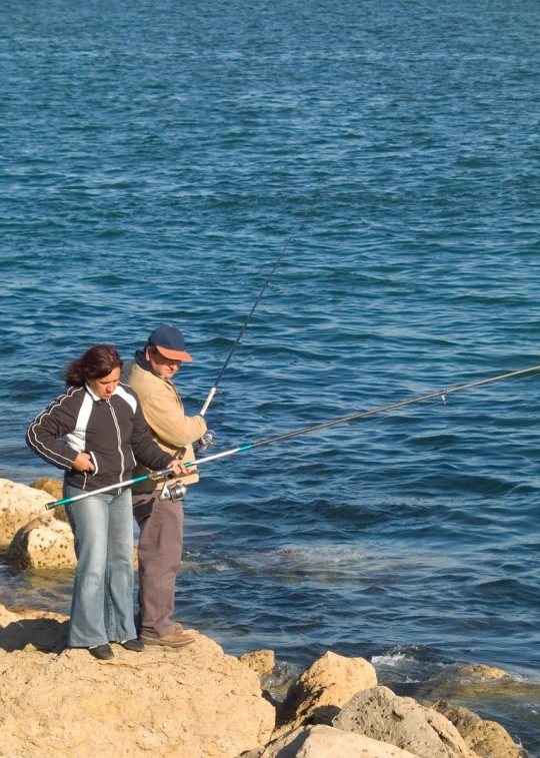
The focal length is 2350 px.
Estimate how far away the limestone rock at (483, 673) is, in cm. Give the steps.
Edge pixels: (458, 672), (508, 672)
True size ≈ 29.4 cm
Apparent size = 508 − 458 = 50 px
Distance = focal length × true size ÷ apparent size = 2350 × 29.4 ÷ 50 = 1381.8 cm
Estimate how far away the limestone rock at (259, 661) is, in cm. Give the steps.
Edge pixels: (238, 658), (275, 658)
True size ≈ 21.1 cm
Apparent size = 275 − 238 = 37 px
Distance = focal length × true size ÷ apparent size = 2350 × 21.1 ÷ 37 = 1340.1 cm
